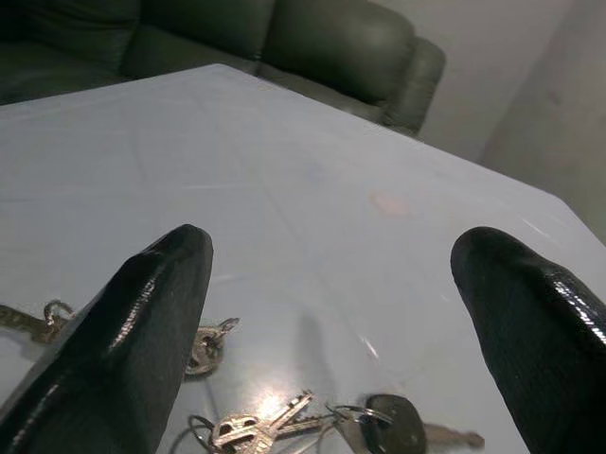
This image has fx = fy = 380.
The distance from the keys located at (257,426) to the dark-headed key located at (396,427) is 72 millimetres.
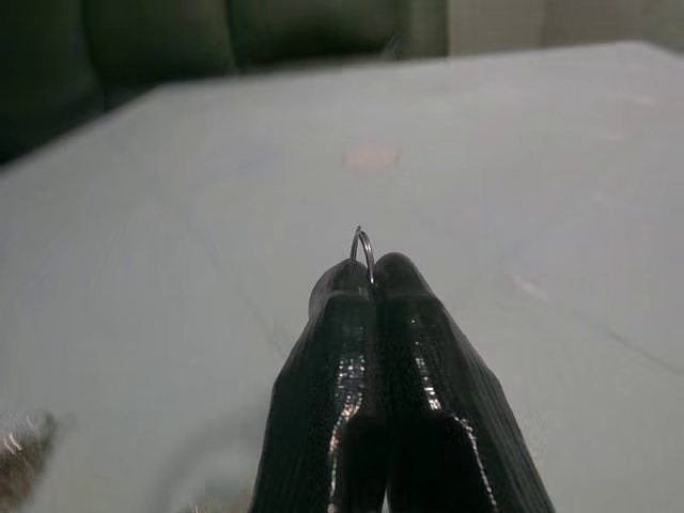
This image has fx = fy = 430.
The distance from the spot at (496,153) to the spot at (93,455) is 337 millimetres.
